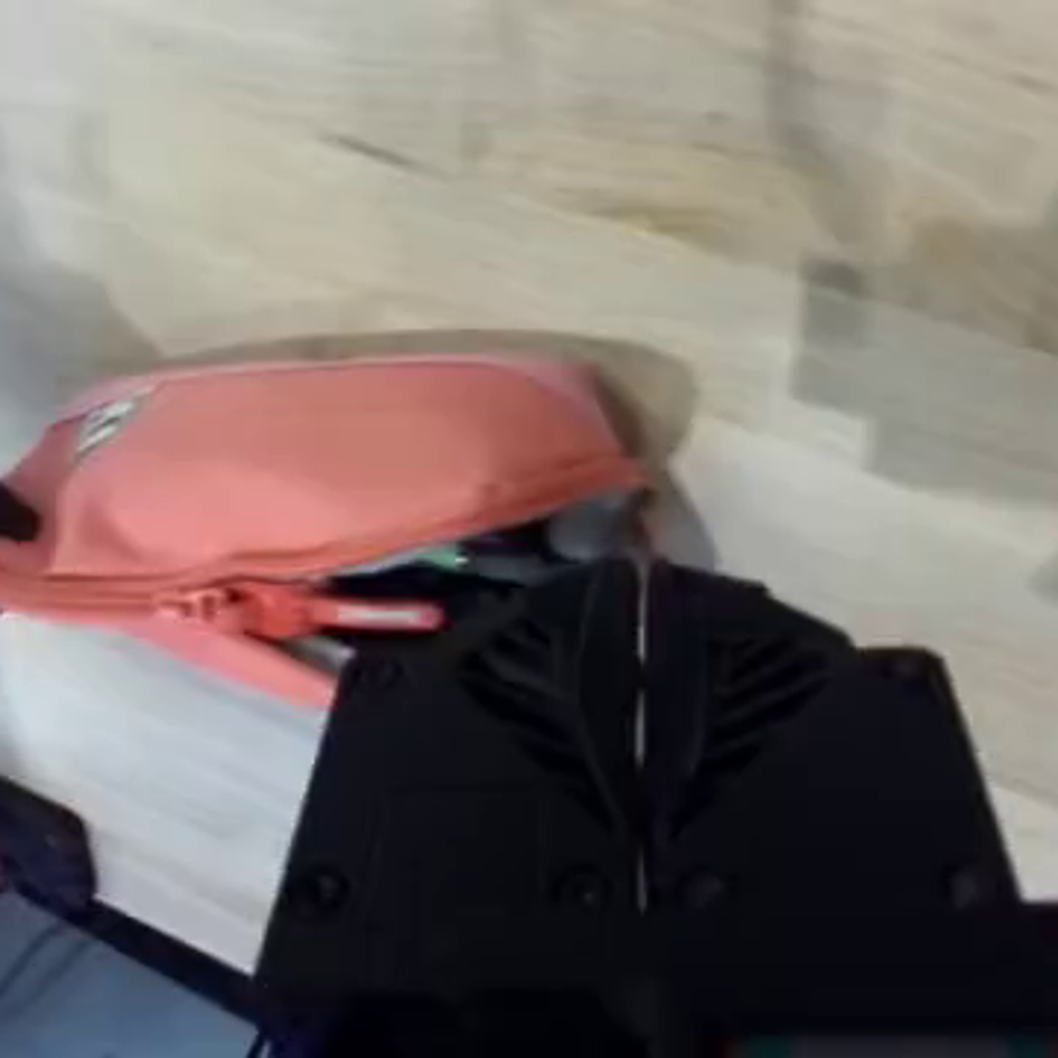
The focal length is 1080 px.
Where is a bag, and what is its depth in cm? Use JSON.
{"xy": [224, 483], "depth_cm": 28.3}
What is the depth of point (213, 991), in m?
2.487
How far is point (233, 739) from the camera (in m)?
0.466
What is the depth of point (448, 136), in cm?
28.9
